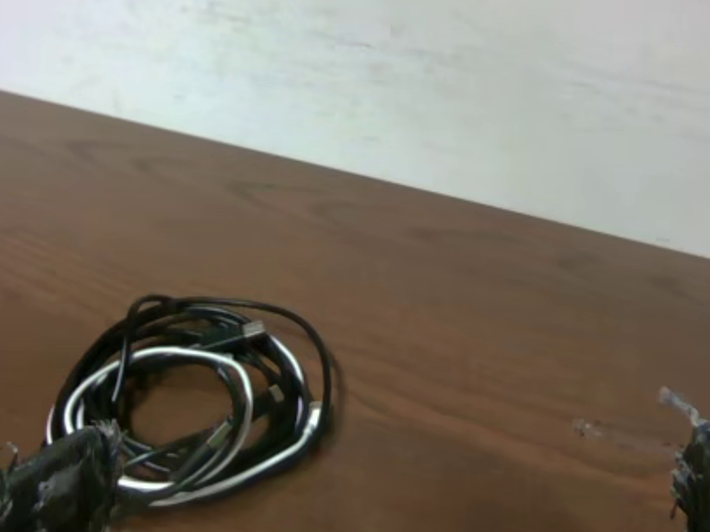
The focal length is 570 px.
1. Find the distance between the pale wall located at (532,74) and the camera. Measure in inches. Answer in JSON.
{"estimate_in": 21.3}
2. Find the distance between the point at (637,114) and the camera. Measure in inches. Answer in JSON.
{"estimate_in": 20.6}
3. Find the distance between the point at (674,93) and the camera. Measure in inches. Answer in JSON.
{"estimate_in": 19.9}
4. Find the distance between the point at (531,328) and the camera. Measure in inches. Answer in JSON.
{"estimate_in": 16.6}
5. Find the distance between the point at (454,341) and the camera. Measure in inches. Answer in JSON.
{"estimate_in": 15.8}
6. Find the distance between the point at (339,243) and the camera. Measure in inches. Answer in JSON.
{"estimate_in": 20.1}
